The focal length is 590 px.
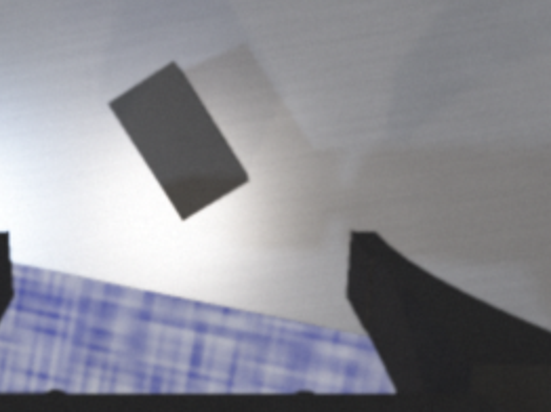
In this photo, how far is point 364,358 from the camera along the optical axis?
204 mm

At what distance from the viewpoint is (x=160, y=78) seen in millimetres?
159

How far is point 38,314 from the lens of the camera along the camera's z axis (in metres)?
0.194

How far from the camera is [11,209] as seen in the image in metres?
0.189

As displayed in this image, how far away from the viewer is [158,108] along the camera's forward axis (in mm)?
160

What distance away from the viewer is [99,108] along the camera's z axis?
0.614 feet

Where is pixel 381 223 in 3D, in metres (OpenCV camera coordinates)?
(0.033, 0.005, 0.199)

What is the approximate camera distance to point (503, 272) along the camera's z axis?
0.204 metres

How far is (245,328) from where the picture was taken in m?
0.200
